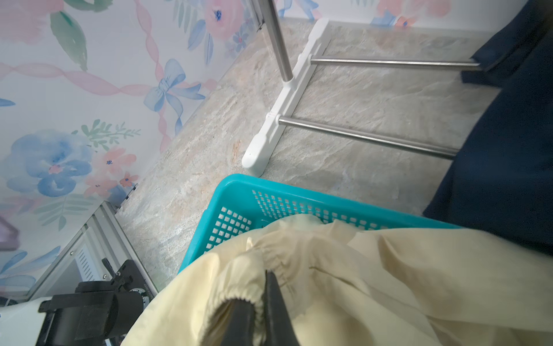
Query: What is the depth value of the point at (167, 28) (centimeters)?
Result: About 48.2 centimeters from the camera.
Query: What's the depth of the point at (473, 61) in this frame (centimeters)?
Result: It's 32.5 centimeters away.
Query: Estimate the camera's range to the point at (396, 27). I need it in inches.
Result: Maybe 17.1 inches.
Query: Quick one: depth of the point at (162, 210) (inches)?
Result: The point at (162, 210) sits about 17.9 inches away.
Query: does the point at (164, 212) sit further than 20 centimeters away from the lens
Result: Yes.
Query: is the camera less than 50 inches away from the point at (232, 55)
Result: Yes.
